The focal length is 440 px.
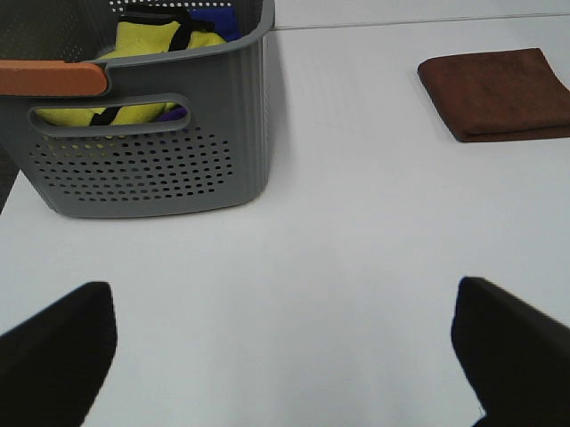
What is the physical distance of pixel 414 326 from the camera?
358 mm

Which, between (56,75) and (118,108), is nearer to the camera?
(56,75)

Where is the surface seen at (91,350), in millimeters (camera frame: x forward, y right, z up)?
(107, -46, -38)

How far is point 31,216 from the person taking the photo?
0.440m

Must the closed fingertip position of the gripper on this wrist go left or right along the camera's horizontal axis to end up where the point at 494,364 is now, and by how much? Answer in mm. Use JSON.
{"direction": "right", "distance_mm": 49}

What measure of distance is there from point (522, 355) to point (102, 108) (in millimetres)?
330

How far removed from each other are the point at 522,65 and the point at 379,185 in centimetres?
26.6

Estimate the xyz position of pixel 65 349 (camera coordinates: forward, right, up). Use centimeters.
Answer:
(9.6, -4.7, -3.3)

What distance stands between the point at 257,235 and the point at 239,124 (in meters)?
0.117

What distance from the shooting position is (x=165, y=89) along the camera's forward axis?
1.021ft

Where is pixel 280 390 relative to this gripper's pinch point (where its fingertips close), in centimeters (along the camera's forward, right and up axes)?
(21.0, -0.2, -11.5)

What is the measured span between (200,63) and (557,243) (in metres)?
0.350

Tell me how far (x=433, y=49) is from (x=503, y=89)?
0.127 m

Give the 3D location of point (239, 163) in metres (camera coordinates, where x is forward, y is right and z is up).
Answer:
(0.387, -0.039, 0.027)

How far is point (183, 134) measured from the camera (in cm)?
34.9

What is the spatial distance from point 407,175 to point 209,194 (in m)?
0.206

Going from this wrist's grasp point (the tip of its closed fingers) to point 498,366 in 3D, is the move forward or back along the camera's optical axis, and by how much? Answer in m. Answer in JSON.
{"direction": "back", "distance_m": 0.020}

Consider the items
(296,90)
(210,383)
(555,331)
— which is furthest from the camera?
(296,90)

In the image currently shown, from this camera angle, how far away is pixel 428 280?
15.07 inches

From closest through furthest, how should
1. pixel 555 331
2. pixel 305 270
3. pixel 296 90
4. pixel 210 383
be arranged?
pixel 555 331 → pixel 210 383 → pixel 305 270 → pixel 296 90

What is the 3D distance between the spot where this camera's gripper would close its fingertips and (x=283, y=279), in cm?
27.0

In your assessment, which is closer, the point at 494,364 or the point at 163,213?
the point at 494,364

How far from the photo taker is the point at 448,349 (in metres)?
0.339

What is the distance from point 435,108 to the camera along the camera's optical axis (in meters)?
0.527

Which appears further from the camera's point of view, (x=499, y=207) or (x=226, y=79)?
(x=499, y=207)

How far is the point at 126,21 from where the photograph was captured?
1.750ft

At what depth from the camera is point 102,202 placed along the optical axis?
0.409 meters
